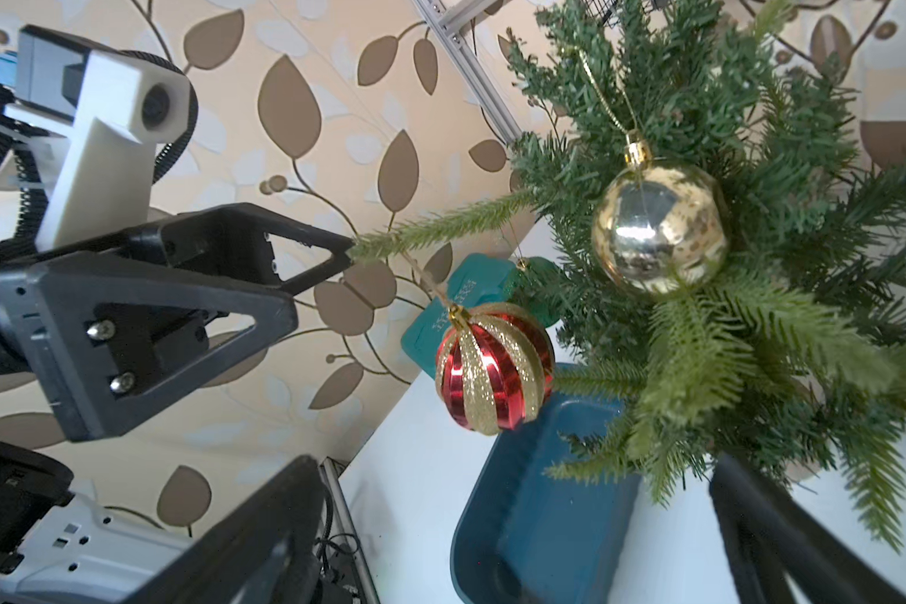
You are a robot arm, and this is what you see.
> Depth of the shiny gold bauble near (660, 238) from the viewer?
15.3 cm
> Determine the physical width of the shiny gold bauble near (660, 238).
5.5 cm
